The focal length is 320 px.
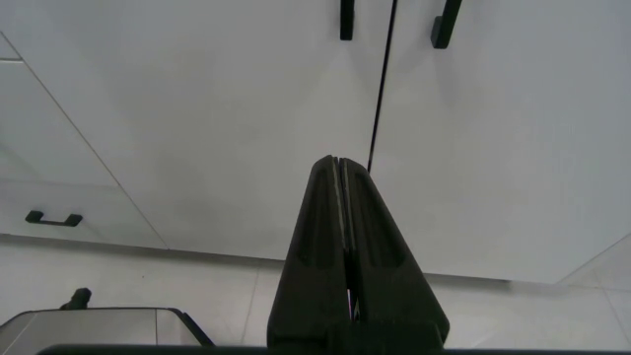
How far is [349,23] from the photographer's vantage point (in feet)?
0.89

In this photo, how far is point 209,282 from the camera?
74.8 centimetres

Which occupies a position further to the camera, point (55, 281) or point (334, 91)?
point (55, 281)

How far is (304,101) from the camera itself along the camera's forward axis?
36.4 cm

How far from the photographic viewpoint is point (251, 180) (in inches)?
19.41

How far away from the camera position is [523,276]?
660mm

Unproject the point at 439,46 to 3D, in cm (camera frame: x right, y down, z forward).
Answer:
(11.0, -11.7, 28.3)

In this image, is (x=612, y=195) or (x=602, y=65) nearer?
(x=602, y=65)

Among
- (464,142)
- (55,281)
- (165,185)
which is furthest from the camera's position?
(55,281)

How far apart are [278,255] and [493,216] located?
0.41 metres

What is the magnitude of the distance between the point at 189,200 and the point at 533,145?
0.51m

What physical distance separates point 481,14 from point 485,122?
0.13m

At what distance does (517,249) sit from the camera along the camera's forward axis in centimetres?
58.7

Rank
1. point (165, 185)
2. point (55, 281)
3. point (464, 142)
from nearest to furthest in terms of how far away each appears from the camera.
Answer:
point (464, 142)
point (165, 185)
point (55, 281)

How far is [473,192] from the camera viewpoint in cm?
48.0

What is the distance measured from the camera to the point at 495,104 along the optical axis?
0.35m

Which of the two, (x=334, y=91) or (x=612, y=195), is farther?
(x=612, y=195)

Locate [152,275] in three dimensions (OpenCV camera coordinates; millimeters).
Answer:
(-385, 230, 759)

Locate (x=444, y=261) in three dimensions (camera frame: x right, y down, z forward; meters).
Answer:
(0.267, 0.172, 0.666)

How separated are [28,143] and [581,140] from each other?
725 millimetres

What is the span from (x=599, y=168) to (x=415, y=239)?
0.29 meters

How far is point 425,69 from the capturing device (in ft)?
1.06

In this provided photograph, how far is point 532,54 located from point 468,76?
57 mm
